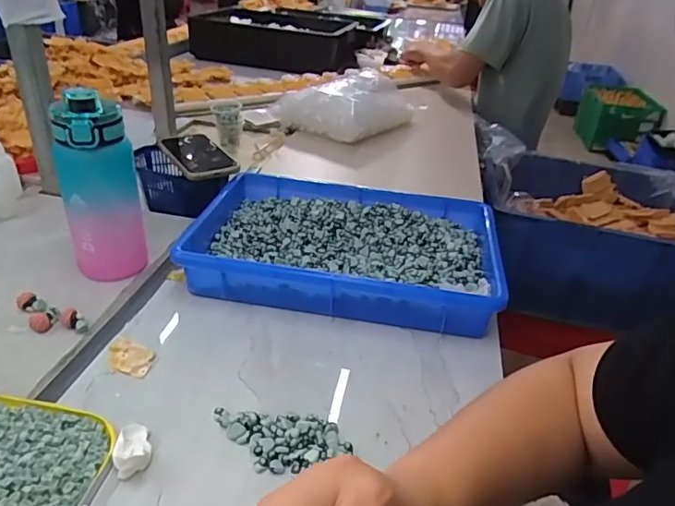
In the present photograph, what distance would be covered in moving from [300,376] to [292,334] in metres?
0.06

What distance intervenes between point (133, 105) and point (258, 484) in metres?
1.06

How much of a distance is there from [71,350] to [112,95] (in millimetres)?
868

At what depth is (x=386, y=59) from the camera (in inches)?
72.34

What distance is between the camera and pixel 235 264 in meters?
0.56

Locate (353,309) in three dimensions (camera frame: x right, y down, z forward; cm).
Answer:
(1.8, 6.4, 58.5)

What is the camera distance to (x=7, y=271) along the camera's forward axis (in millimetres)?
613

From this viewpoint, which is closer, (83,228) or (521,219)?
(83,228)

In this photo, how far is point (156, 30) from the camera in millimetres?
930

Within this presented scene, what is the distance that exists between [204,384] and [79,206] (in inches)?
9.72

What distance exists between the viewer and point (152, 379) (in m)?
0.50

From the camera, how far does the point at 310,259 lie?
0.68m

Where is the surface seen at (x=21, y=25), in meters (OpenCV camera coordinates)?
(-0.398, -0.287, 0.668)

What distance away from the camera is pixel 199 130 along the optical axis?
46.31 inches

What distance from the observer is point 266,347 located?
1.751 feet

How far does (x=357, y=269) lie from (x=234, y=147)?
0.53 metres

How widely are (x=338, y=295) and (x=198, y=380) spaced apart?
0.559 feet

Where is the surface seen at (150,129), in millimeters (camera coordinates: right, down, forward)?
(-385, -255, 1087)

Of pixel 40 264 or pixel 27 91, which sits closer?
pixel 40 264

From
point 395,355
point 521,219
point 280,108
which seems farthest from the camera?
point 280,108

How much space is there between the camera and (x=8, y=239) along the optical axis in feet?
2.23

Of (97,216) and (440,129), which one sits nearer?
(97,216)

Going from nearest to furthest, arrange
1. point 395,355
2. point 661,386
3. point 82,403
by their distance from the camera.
point 661,386, point 82,403, point 395,355
